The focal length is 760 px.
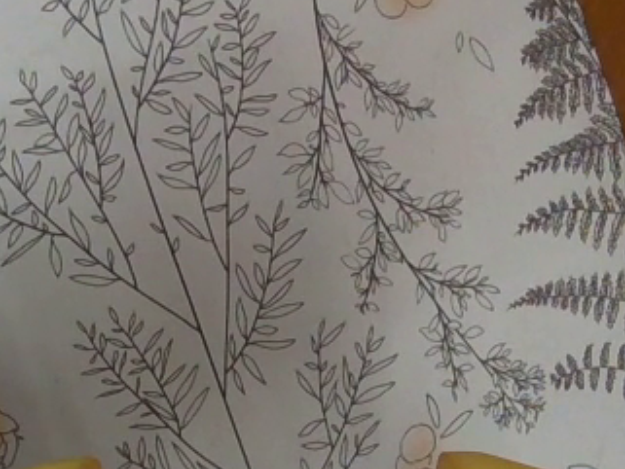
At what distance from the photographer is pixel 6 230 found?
0.14 metres

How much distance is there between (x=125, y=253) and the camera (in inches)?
6.02

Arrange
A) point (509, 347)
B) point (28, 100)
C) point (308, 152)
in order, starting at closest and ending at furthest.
point (28, 100) < point (308, 152) < point (509, 347)

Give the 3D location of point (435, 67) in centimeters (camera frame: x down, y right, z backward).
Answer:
(-3.8, 2.8, -17.3)

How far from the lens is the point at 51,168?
5.76 inches

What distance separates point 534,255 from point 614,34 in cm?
5.5

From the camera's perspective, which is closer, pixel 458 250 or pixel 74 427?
pixel 74 427

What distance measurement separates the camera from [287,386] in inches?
6.63

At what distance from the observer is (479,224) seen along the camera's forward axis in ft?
0.59

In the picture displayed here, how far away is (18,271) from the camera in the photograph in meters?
0.15

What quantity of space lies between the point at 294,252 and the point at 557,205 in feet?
0.22

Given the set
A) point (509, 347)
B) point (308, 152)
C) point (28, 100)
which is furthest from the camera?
point (509, 347)

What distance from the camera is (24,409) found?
149 mm

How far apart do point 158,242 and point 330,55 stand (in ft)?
0.18

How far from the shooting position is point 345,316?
0.563 ft

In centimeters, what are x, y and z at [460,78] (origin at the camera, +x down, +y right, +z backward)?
(-3.6, 3.4, -17.6)

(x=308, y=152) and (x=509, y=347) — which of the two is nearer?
(x=308, y=152)

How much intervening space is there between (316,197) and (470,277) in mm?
43

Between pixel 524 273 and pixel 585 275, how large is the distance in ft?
0.06

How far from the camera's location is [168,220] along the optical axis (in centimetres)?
15.5

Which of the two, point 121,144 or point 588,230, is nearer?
point 121,144

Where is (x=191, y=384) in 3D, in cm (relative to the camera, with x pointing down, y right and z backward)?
(3.2, -2.6, -16.1)
